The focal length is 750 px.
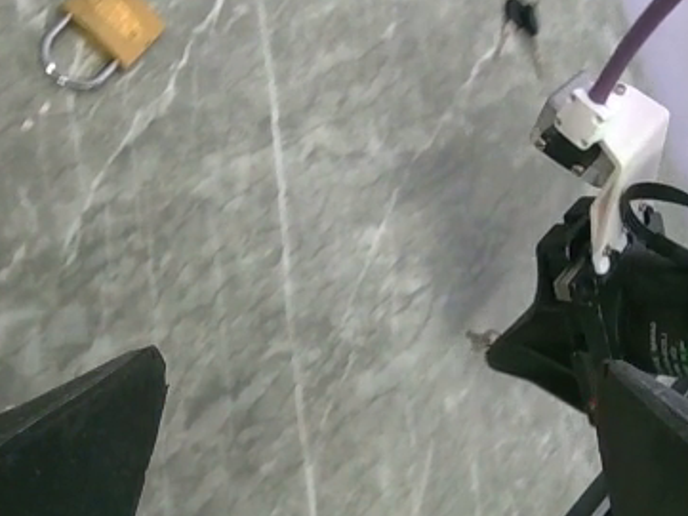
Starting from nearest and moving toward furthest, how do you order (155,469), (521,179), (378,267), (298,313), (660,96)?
(155,469) → (298,313) → (378,267) → (521,179) → (660,96)

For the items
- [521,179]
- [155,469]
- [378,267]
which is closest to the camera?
[155,469]

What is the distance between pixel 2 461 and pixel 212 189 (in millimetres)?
292

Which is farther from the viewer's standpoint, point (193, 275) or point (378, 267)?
point (378, 267)

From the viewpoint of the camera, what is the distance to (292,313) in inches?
15.71

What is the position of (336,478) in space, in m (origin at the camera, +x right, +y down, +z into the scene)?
(-0.004, 0.120, 0.402)

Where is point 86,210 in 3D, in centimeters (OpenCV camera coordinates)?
(-11.3, -2.1, 34.0)

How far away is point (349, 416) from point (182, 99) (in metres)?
0.19

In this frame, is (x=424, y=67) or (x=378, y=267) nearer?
(x=378, y=267)

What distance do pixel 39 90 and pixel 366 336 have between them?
207 millimetres

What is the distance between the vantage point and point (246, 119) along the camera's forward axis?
397 millimetres

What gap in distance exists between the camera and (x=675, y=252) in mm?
321

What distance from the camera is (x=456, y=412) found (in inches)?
18.28

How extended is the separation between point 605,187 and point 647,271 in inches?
1.81

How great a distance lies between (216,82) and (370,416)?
0.20 meters

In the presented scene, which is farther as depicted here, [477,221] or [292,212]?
[477,221]

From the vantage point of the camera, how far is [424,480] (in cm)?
44.0

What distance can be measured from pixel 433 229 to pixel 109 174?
0.671 feet

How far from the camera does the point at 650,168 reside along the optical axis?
1.030 ft

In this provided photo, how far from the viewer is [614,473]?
0.425 feet

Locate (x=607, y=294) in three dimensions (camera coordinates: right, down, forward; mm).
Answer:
(114, 16, 313)

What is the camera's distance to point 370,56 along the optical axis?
17.99 inches

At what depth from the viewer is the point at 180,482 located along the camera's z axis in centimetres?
34.8
